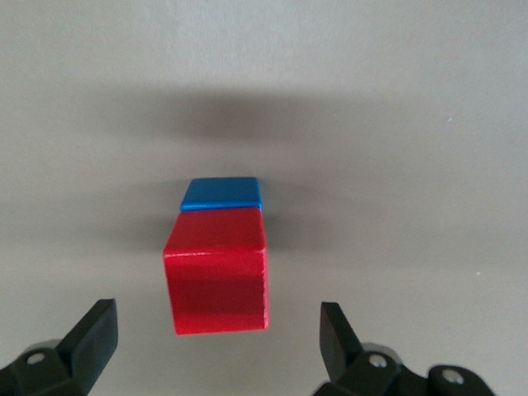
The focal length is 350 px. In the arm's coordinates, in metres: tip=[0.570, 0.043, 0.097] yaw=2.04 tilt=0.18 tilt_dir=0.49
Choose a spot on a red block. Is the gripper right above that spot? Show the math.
Red block: at (217, 270)
Spot straight below the gripper: (222, 303)
Error right in the picture ~ -0.002 m
Error up in the picture ~ 0.018 m
Picture right, in the arm's axes = (cos(yaw), sin(yaw)) = (cos(2.04), sin(2.04)) = (-0.452, 0.892)
Picture up, in the arm's axes = (-sin(yaw), cos(yaw)) = (-0.892, -0.452)
Move = error right * picture right + error up * picture up = -0.002 * (-0.452, 0.892) + 0.018 * (-0.892, -0.452) = (-0.015, -0.010) m
Target = tip + move = (0.570, 0.043) + (-0.015, -0.010) = (0.555, 0.033) m
Distance to move = sqrt((-0.015)**2 + (-0.010)**2) = 0.018 m
Lined up (within 0.02 m)? 0.018 < 0.02, so yes
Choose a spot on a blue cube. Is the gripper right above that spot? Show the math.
Blue cube: at (221, 194)
Spot straight below the gripper: (222, 303)
Error right in the picture ~ -0.003 m
Error up in the picture ~ 0.034 m
Picture right, in the arm's axes = (cos(yaw), sin(yaw)) = (cos(2.04), sin(2.04)) = (-0.452, 0.892)
Picture up, in the arm's axes = (-sin(yaw), cos(yaw)) = (-0.892, -0.452)
Move = error right * picture right + error up * picture up = -0.003 * (-0.452, 0.892) + 0.034 * (-0.892, -0.452) = (-0.029, -0.018) m
Target = tip + move = (0.570, 0.043) + (-0.029, -0.018) = (0.541, 0.025) m
Distance to move = sqrt((-0.029)**2 + (-0.018)**2) = 0.034 m
Lined up (within 0.02 m)? 0.034 >= 0.02, so no
